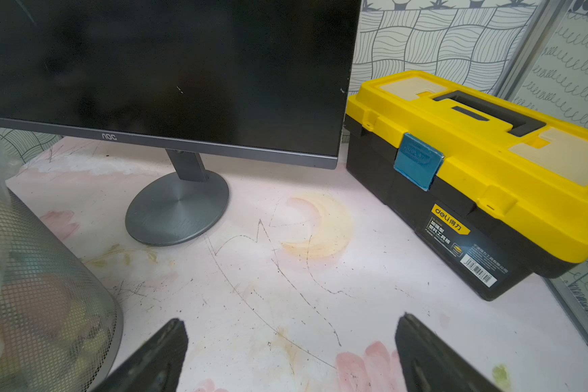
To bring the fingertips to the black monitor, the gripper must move 10.0 cm to the left, 8.7 cm up and 19.8 cm forward.
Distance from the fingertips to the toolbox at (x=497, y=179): 28.6 cm.
